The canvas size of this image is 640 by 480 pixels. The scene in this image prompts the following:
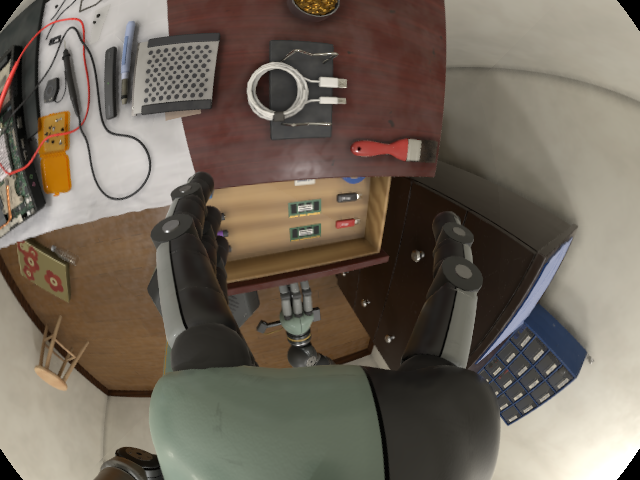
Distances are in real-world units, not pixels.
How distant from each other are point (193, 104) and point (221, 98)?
34 mm

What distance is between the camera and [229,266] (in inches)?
17.21

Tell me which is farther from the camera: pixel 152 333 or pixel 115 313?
pixel 152 333

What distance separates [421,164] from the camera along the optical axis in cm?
35.8

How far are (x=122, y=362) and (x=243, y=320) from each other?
1.413 m

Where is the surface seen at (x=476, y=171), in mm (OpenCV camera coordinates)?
(664, -291, 791)

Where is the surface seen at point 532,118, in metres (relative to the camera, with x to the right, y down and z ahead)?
(0.739, -0.423, 0.474)

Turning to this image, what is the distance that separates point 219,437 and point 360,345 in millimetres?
2300

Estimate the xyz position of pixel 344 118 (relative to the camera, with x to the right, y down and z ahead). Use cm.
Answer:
(3.3, -16.3, 27.9)

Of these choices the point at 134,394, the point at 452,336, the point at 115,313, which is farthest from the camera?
the point at 134,394

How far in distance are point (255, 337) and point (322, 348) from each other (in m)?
0.646

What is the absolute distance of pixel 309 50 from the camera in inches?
8.29

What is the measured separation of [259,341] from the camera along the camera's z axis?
1.534 m

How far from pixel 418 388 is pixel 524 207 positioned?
0.775 m

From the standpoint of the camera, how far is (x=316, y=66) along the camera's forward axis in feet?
0.736

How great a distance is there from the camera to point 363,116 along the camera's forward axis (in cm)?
28.5

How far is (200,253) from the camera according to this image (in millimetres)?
65

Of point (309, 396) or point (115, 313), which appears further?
point (115, 313)

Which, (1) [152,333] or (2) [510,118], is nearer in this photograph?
(2) [510,118]

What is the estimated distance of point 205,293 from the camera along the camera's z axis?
0.051m

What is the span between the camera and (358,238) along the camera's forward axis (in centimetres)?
53.6

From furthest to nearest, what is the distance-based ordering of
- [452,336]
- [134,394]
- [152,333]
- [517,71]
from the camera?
[134,394], [152,333], [517,71], [452,336]

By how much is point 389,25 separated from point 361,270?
92.8 centimetres
